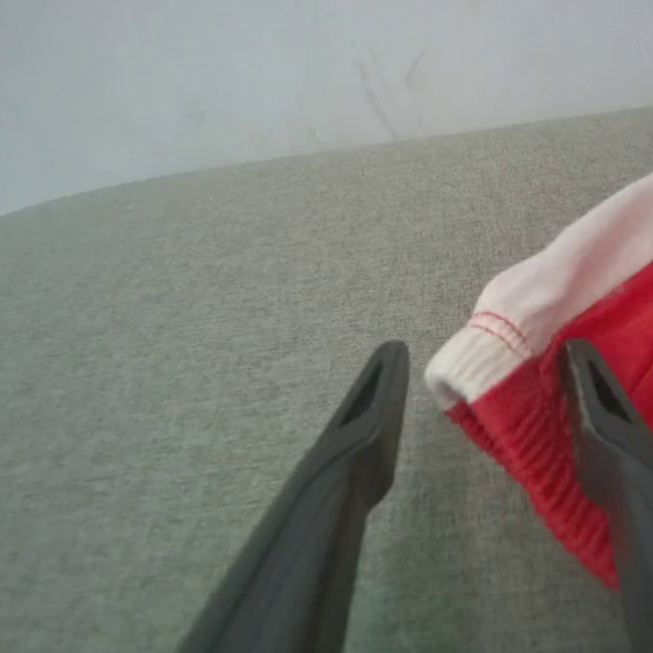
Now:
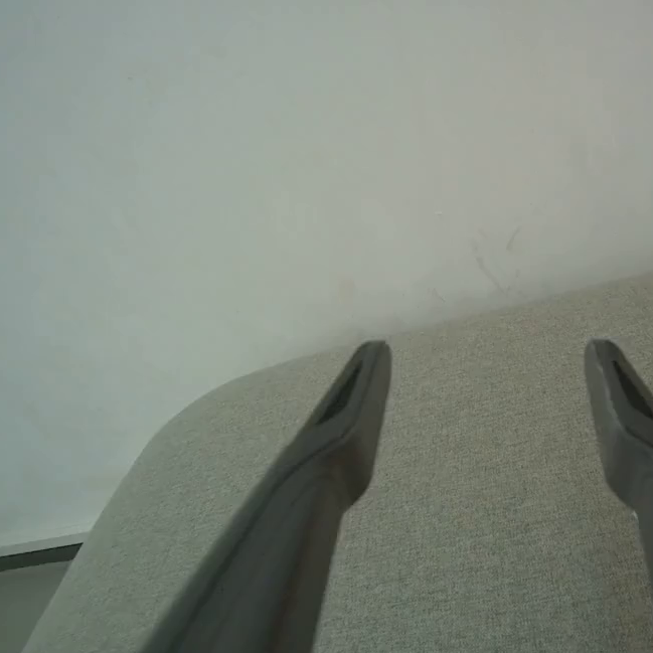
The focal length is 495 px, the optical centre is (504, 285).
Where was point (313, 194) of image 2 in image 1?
out of view
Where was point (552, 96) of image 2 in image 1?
out of view
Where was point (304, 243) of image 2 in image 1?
[132, 40]
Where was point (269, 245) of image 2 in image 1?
[83, 36]
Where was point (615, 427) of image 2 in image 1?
on the gripper
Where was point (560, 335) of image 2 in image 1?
[430, 163]
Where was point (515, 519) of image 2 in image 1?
[265, 383]
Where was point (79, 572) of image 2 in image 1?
out of view
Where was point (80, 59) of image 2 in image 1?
out of view
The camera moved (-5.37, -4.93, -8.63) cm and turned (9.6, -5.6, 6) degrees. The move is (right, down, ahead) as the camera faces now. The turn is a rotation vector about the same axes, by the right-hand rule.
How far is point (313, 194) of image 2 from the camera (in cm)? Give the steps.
Same point in image 1: out of view, so can't triangulate
Depth by eye: about 45.5 cm
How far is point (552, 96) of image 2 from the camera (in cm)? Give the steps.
Same point in image 1: out of view, so can't triangulate
Depth by eye: about 41.6 cm
